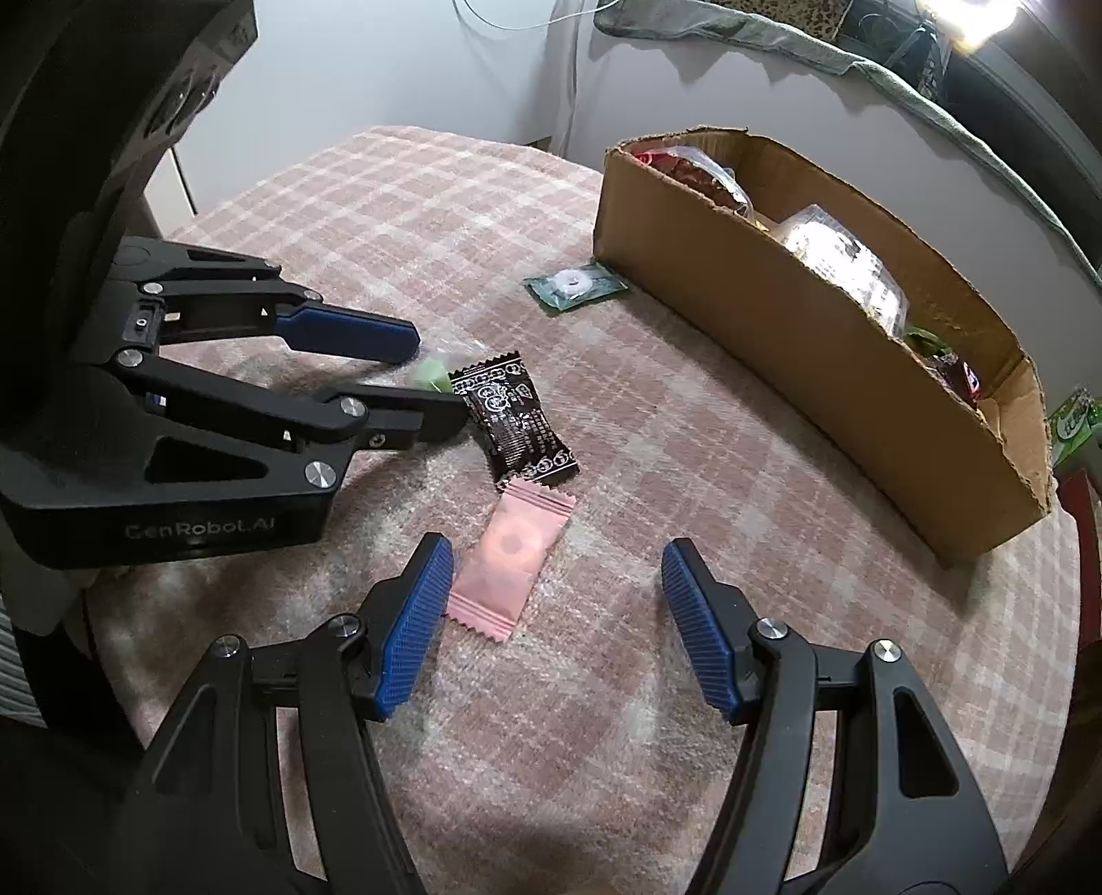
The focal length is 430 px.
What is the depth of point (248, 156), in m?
0.260
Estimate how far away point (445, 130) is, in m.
0.461
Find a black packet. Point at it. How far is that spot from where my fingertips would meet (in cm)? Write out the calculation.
Where the fingertips would meet: at (555, 552), depth ≈ 12.9 cm
Black packet: at (513, 424), depth ≈ 14.2 cm
Forward = object depth - fingertip depth = 14.2 - 12.9 = 1.3 cm
Right of the fingertips ≈ -1.4 cm
Down from the fingertips ≈ -4.0 cm
Distance = √(forward² + right² + down²) = √(1.3² + (-1.4)² + (-4.0)²) = 4.4 cm
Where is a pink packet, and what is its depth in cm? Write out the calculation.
Position in the image: (506, 562)
Edges: (478, 540), (539, 572)
Apparent span = √((539 - 478)² + (572 - 540)²) = 69 px
Physical span ≈ 2.1 cm
Depth = focal length · physical span / apparent span = 430 · 2.1 / 69 = 13.1 cm
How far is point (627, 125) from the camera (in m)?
0.571
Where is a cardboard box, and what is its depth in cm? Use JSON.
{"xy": [791, 330], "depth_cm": 14.4}
